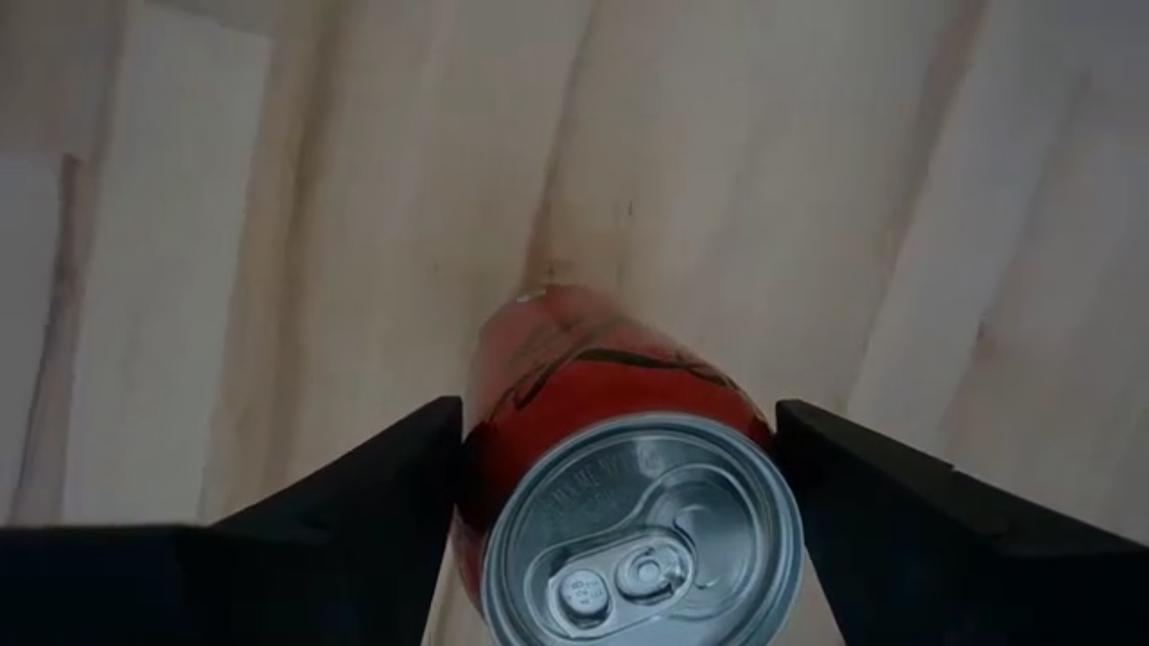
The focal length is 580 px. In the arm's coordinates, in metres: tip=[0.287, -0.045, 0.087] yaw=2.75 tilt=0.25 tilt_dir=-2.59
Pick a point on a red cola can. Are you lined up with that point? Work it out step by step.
Red cola can: pixel (618, 476)
Going straight down, the gripper lands at: (631, 430)
Error right in the image ~ -0.007 m
Error up in the image ~ 0.001 m
Image right, in the arm's axes = (cos(yaw), sin(yaw)) = (cos(2.75), sin(2.75)) = (-0.924, 0.382)
Image up, in the arm's axes = (-sin(yaw), cos(yaw)) = (-0.382, -0.924)
Move = error right * image right + error up * image up = -0.007 * (-0.924, 0.382) + 0.001 * (-0.382, -0.924) = (0.006, -0.004) m
Target = tip + move = (0.287, -0.045) + (0.006, -0.004) = (0.293, -0.049) m
Length of the move = sqrt(0.006**2 + (-0.004)**2) = 0.007 m
Lined up (within 0.02 m)? 0.007 < 0.02, so yes
